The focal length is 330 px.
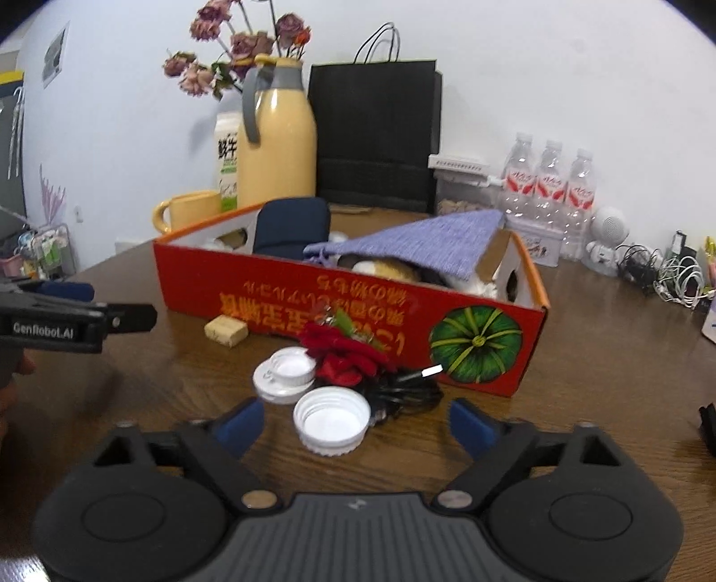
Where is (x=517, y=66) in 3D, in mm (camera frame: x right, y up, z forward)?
(307, 499, 446)

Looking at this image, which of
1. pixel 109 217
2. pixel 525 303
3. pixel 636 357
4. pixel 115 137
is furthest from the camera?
pixel 109 217

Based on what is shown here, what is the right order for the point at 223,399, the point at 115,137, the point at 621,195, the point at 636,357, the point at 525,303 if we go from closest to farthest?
the point at 223,399, the point at 525,303, the point at 636,357, the point at 621,195, the point at 115,137

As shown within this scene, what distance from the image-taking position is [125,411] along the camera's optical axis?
0.572ft

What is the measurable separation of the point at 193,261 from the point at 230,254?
4.5cm

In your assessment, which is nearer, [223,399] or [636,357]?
[223,399]

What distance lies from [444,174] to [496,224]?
0.307 meters

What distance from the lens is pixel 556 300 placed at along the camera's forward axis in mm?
370

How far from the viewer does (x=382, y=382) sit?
0.191 m

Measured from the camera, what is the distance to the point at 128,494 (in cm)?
4.8

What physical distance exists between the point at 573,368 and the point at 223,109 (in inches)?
36.37

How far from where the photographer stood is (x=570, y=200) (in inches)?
19.43

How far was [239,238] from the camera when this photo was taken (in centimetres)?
38.1

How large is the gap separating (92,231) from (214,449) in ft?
5.376

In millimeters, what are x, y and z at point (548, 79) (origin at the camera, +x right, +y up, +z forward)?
(368, 473, 435)

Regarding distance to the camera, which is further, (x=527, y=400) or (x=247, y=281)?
(x=247, y=281)

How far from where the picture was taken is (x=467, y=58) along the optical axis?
474mm

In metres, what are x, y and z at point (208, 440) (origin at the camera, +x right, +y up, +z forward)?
(-0.039, -0.031, 0.077)

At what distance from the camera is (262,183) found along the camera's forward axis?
476mm

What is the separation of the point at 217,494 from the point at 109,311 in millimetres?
146

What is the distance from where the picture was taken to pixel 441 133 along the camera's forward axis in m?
0.572

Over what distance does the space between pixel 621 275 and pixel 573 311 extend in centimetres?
31.6

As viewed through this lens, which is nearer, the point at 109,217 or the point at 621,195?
the point at 621,195
